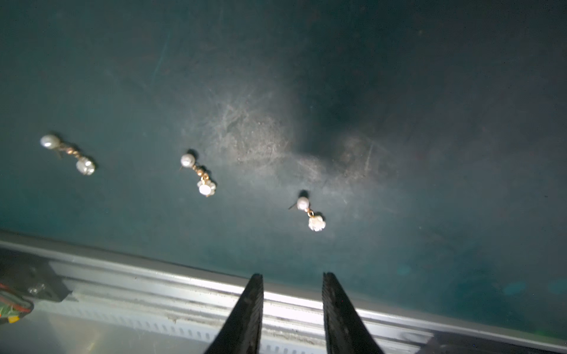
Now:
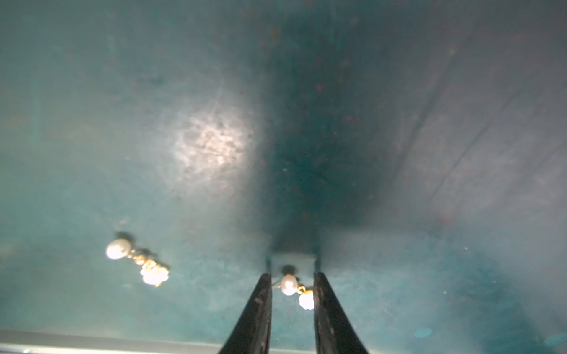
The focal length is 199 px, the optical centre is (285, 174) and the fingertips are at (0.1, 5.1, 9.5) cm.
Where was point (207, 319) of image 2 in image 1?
[234, 238]
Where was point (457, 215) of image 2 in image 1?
[427, 155]
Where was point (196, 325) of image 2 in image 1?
[224, 244]
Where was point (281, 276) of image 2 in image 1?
[297, 199]
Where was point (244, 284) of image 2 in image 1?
[268, 206]
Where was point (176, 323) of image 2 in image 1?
[210, 241]
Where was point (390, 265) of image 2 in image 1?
[378, 197]
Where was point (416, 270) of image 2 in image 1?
[398, 204]
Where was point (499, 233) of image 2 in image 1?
[458, 175]
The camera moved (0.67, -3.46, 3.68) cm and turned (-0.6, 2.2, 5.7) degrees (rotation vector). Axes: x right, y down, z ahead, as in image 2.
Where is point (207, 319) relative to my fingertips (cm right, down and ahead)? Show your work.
Same point in image 1: (234, 238)
Lens distortion: small
With the camera's turn undone = (234, 238) rotated by (0.6, -2.2, -5.7) degrees = (233, 241)
Disparity in y = 241 - 319 = -78 px
Pixels from centre = 241 - 174 = 67 px
Depth = (focal length * move down - pixels from centre * move ahead) / disparity = (199 * (-3.46) - 67 * 3.68) / (-78) = (-688.54 - 246.56) / (-78) = -935.1 / (-78) = 12.0 cm
Right of the camera ≈ -4.7 cm
Down from the camera ≈ 8.2 cm
Offset = (right, down, depth) - fingertips = (-4.7, 8.2, 12.0) - (0.1, 5.1, 9.5) = (-4.8, 3.1, 2.5) cm
Between the fingers? no
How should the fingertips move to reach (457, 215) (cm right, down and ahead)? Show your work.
Same point in image 1: (427, 155)
Lens distortion: small
With the camera's turn undone = (427, 155) rotated by (0.6, -2.2, -5.7) degrees = (413, 140)
Disparity in y = 140 - 215 = -75 px
Pixels from centre = 140 - 174 = -34 px
Depth = (focal length * move down - pixels from centre * move ahead) / disparity = (199 * (-3.46) - (-34) * 3.68) / (-75) = (-688.54 - (-125.12)) / (-75) = -563.42 / (-75) = 7.5 cm
Right of the camera = (x - centre x) * depth / focal length = (457 - 285) * 7.5 / 199 = 6.5 cm
Down from the camera = (y - centre y) * depth / focal length = (215 - 174) * 7.5 / 199 = 1.5 cm
Offset = (right, down, depth) - fingertips = (6.5, 1.5, 7.5) - (0.1, 5.1, 9.5) = (6.4, -3.6, -2.0) cm
Between the fingers? no
